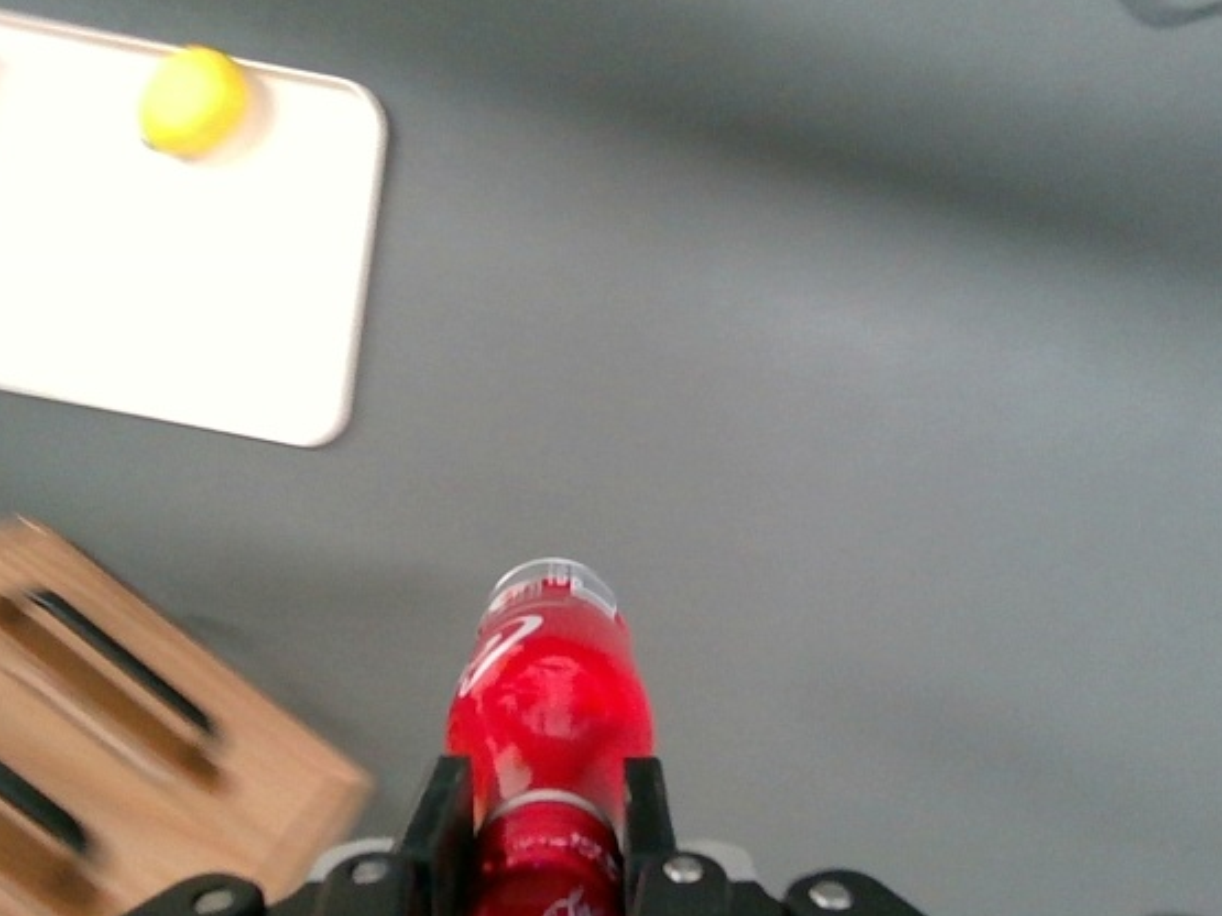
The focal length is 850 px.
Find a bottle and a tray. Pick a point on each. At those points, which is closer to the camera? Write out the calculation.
Bottle: at (547, 718), depth: about 16.1 cm
Tray: at (135, 280), depth: about 61.8 cm
Comparison: 16.1 < 61.8
Closer to the camera: bottle
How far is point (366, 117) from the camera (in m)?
0.60
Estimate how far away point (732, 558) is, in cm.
64.0
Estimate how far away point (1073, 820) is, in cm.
66.4
